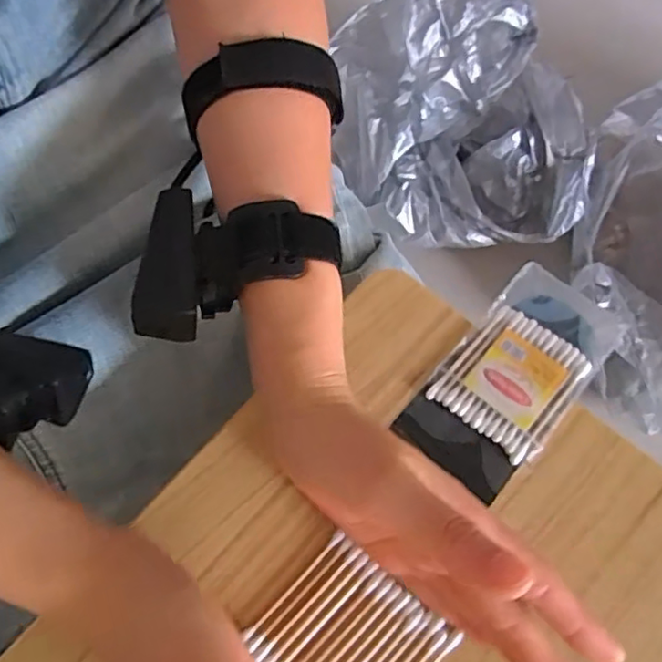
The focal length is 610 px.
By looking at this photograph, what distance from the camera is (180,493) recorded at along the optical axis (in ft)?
0.995

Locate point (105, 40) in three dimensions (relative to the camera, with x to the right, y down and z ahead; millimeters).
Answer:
(-127, -163, 344)

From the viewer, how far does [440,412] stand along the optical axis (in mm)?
319

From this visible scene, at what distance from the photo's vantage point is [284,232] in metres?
0.264

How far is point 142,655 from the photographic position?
0.676 feet

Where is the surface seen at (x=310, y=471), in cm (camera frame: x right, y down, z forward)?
(-0.8, 5.4, 23.3)

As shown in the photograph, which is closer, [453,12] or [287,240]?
[287,240]

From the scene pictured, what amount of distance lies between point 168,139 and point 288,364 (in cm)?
19.3

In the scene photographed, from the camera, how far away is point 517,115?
0.980 meters

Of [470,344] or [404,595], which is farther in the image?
[470,344]

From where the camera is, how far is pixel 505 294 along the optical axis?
35.0 centimetres

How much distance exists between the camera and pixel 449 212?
3.045 ft

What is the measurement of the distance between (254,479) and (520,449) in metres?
0.135

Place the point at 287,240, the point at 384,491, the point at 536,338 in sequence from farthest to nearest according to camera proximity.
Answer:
the point at 536,338, the point at 287,240, the point at 384,491

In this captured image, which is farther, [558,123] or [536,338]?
[558,123]

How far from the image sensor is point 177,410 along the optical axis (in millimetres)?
388

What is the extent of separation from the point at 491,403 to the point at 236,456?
13.4 cm

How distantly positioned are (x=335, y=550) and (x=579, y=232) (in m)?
0.723

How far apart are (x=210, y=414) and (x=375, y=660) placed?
7.22 inches

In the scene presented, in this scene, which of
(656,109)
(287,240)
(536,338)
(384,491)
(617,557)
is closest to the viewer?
(384,491)

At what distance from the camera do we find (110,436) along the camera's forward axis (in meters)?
0.374

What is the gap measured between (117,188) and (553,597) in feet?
1.025

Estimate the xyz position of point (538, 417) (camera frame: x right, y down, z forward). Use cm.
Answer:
(10.7, 4.5, 31.6)
